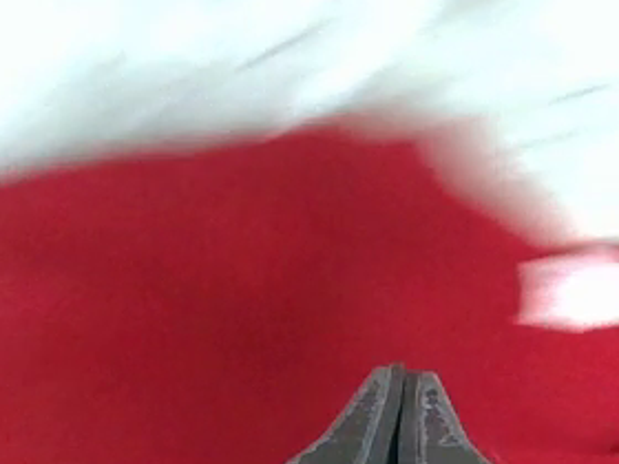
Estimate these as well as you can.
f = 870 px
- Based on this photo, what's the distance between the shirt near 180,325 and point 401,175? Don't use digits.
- seven centimetres
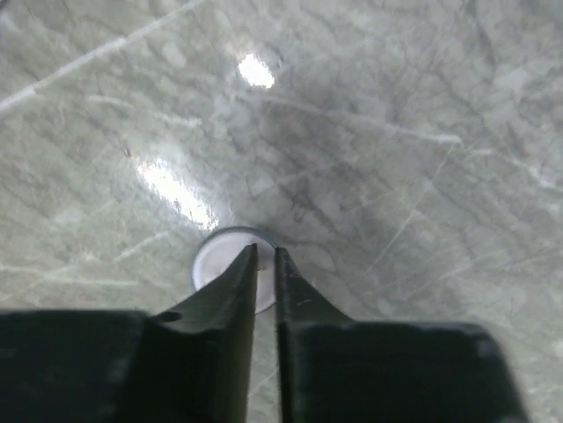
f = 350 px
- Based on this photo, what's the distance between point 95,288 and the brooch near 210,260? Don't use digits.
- six centimetres
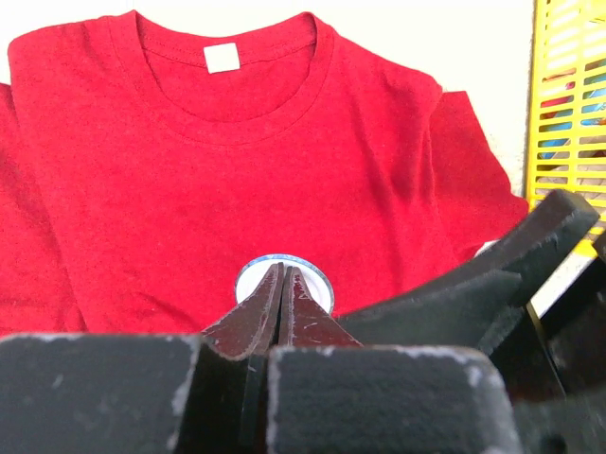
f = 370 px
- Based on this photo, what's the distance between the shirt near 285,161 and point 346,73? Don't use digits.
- ten centimetres
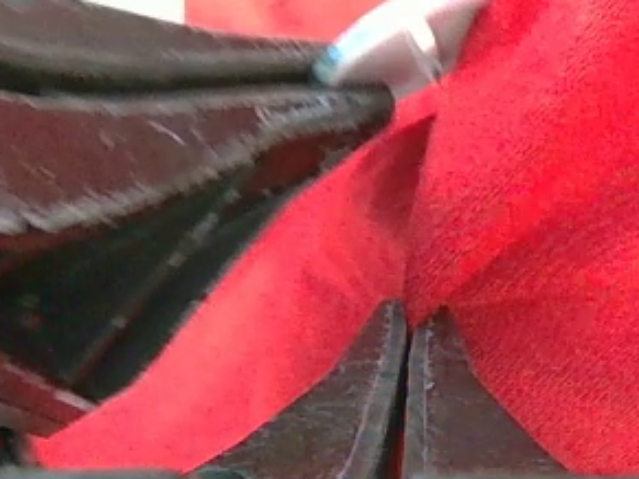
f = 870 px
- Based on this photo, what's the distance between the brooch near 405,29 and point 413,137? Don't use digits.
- five centimetres
